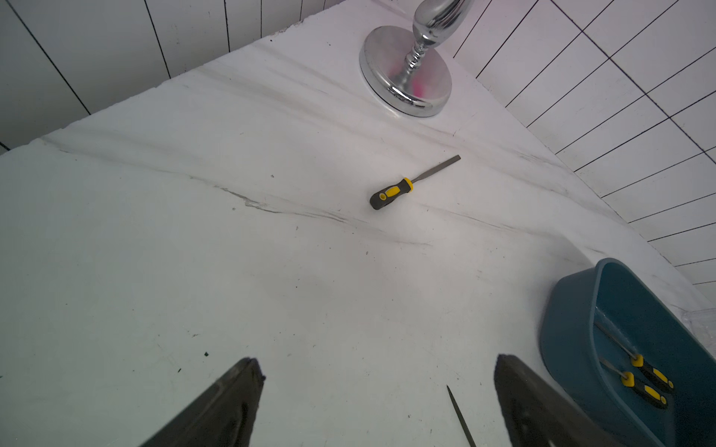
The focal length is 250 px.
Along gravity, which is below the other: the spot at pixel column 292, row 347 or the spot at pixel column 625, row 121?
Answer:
It's the spot at pixel column 292, row 347.
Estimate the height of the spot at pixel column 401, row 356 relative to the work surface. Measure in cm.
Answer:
It's 0.0 cm up.
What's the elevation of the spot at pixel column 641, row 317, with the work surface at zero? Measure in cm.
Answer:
It's 4.3 cm up.
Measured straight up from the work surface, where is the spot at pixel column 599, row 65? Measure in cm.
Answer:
It's 11.9 cm up.
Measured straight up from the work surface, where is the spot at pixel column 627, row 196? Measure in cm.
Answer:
It's 3.1 cm up.
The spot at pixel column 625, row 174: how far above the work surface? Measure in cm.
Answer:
Its height is 5.2 cm.
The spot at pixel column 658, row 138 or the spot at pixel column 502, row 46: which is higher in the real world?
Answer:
The spot at pixel column 658, row 138 is higher.
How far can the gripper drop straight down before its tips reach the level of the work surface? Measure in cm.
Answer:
The drop is 12.9 cm.
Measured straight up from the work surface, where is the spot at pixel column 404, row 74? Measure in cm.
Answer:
It's 2.0 cm up.
